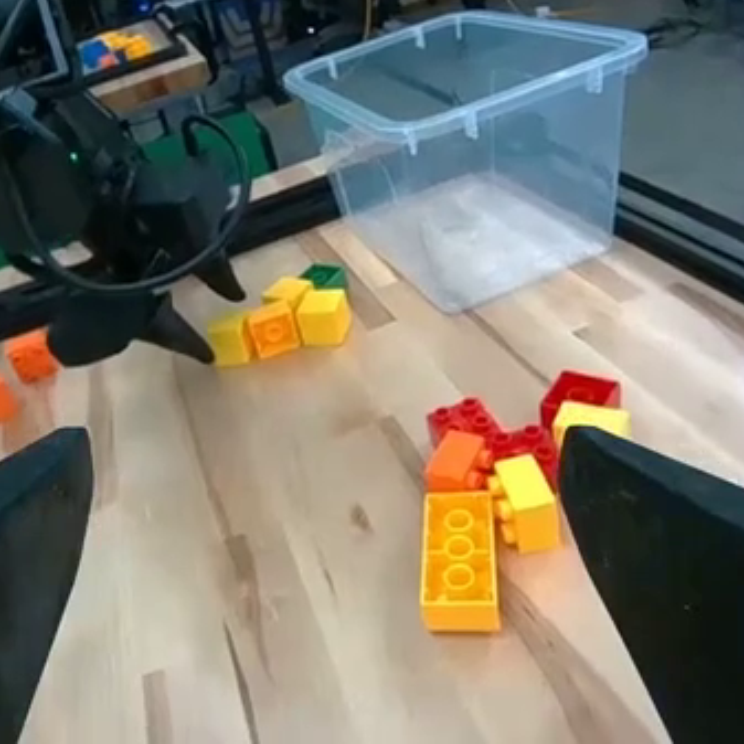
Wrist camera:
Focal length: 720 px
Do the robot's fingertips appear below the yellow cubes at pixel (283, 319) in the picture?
Yes.
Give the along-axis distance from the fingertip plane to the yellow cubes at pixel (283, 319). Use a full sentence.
Counting only the direction the gripper points, the yellow cubes at pixel (283, 319) is ahead of the jaw tips by 0.404 metres.
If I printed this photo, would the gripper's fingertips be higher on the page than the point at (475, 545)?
Yes.
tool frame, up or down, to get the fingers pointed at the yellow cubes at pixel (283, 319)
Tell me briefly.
It's down.
